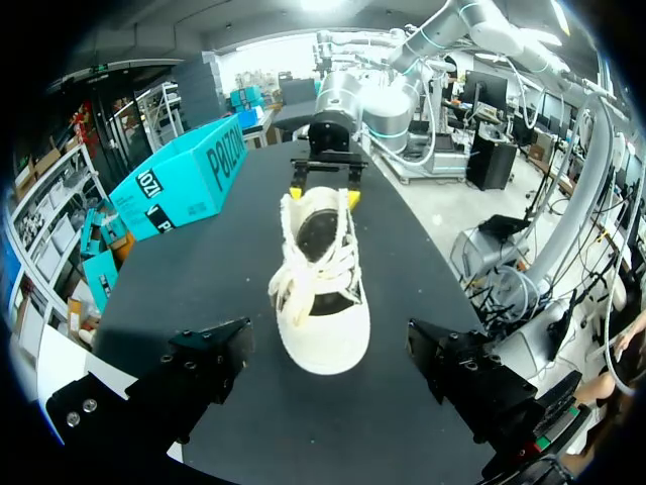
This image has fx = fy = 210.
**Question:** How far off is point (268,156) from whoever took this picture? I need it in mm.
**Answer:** ~618 mm

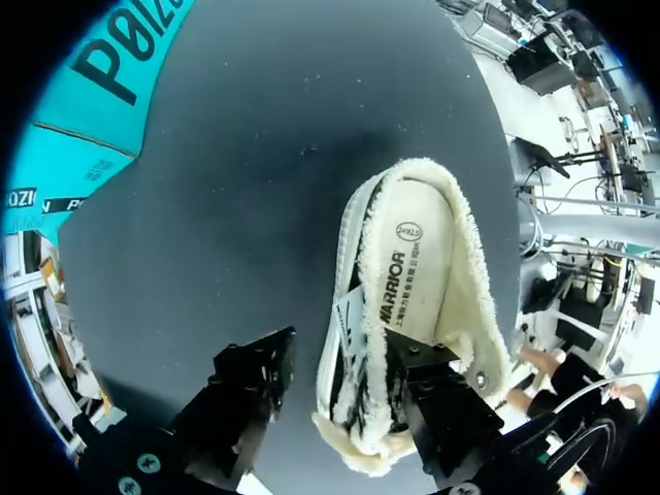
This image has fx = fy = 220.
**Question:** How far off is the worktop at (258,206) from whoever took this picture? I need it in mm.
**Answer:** ~147 mm

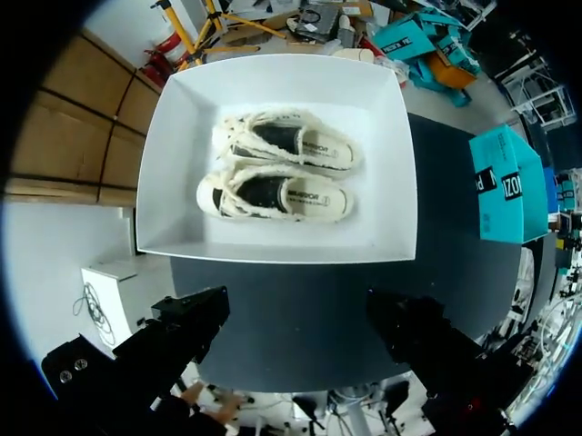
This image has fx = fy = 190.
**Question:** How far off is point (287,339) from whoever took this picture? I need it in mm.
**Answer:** ~349 mm

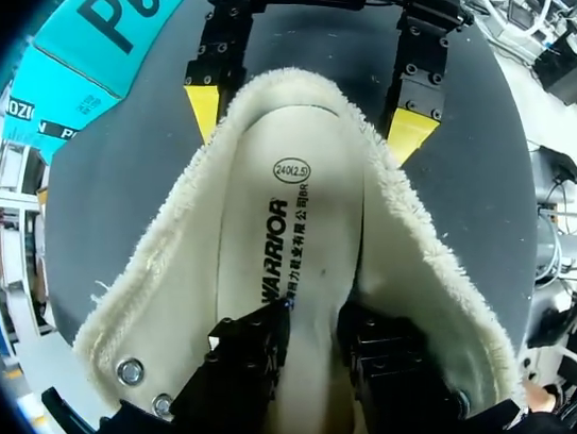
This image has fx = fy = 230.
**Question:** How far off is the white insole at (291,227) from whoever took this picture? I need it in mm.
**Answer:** ~104 mm

